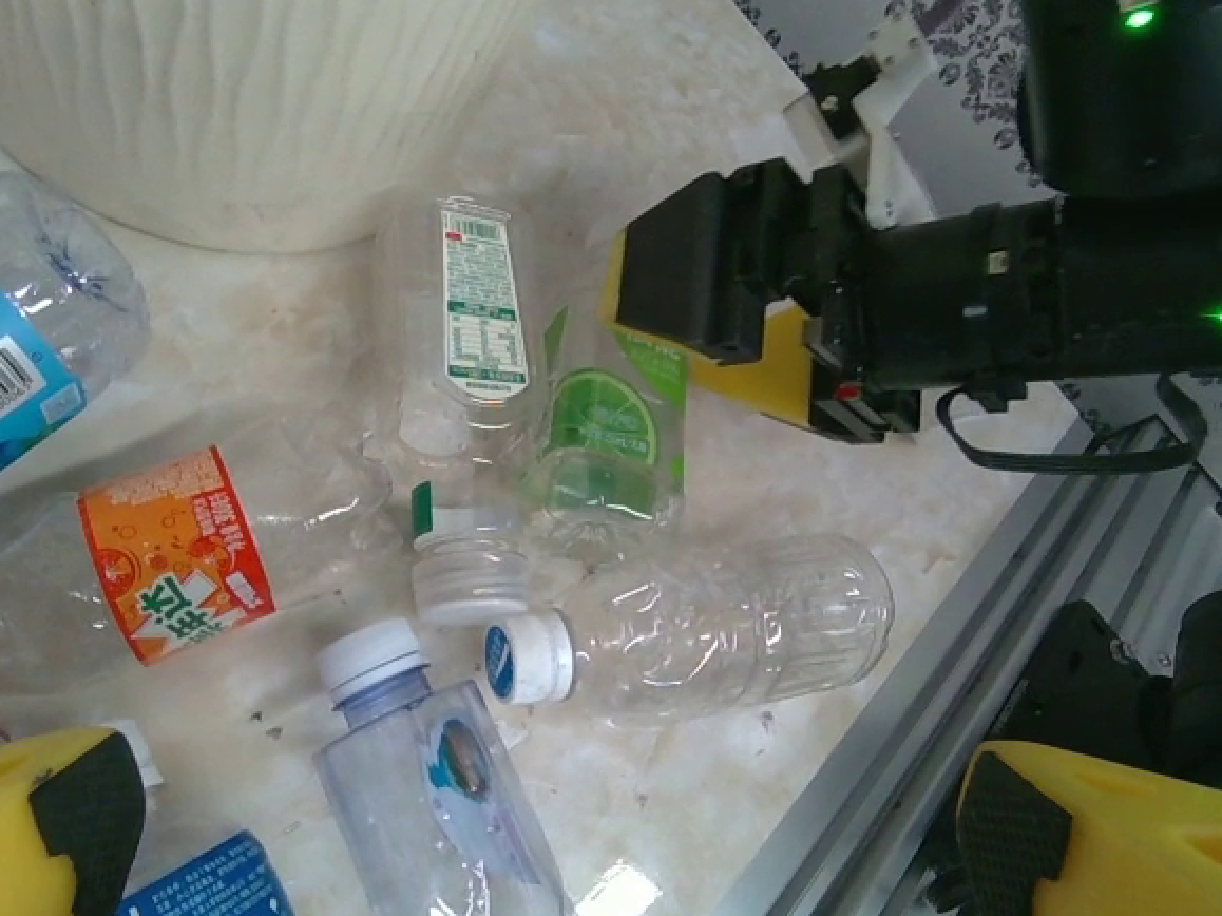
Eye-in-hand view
Not the length, the width: how wide is the bottle located at column 691, row 634, in inches? Return JSON.
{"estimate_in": 2.3}

Width across the green-and-white label located at column 484, row 338, please. In inches, please. Return JSON.
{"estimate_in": 1.1}

please estimate depth for the bottle located at column 691, row 634
In inches, please. Return JSON.
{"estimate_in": 11.3}

What's the as-the-crow-flies distance from the bottle located at column 691, row 634 to the green-and-white label located at column 484, row 338, in inches? Return JSON.
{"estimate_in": 5.0}

